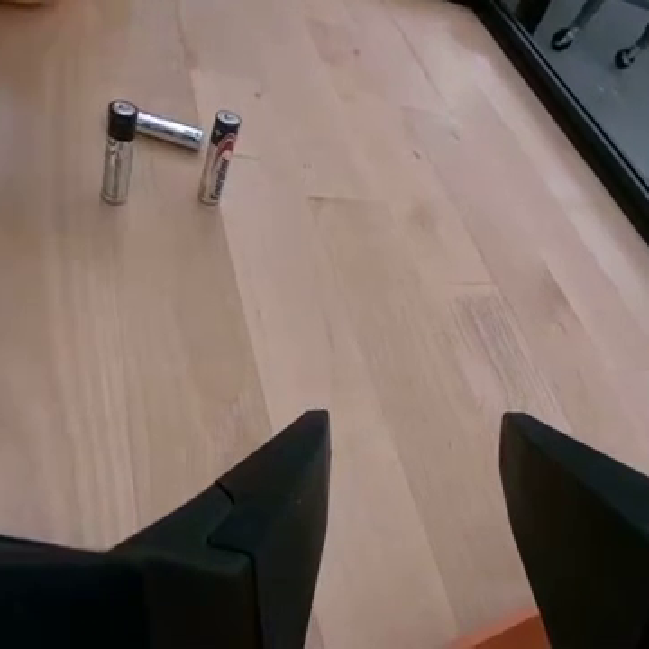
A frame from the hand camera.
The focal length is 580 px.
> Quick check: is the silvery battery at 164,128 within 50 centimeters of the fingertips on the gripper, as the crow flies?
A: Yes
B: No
A
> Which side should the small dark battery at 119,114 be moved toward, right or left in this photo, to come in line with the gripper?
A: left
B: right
B
